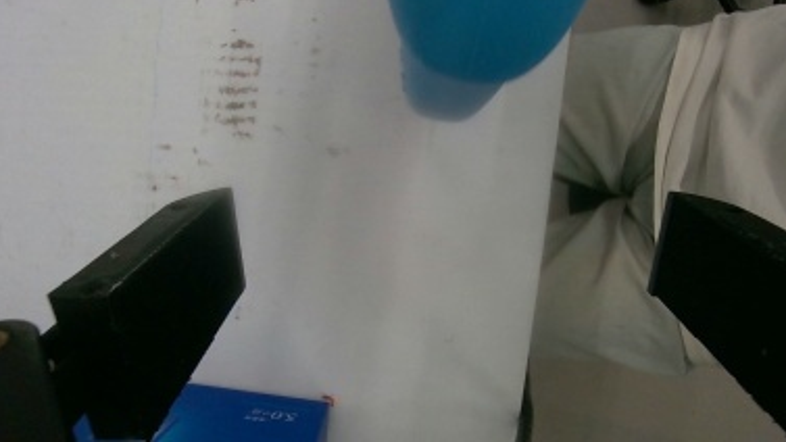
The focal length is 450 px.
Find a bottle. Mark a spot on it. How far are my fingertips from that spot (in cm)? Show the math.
Where the fingertips would meet: at (439, 222), depth ≈ 11.4 cm
Bottle: at (480, 13), depth ≈ 9.7 cm
Ahead = object depth − fingertip depth = 9.7 − 11.4 = -1.7 cm
Right of the fingertips ≈ 0.8 cm
Down from the fingertips ≈ -4.6 cm
Distance = √(ahead² + right² + down²) = √((-1.7)² + 0.8² + (-4.6)²) = 5.0 cm
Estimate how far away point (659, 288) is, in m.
0.091
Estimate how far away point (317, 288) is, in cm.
33.8
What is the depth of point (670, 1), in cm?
97.2
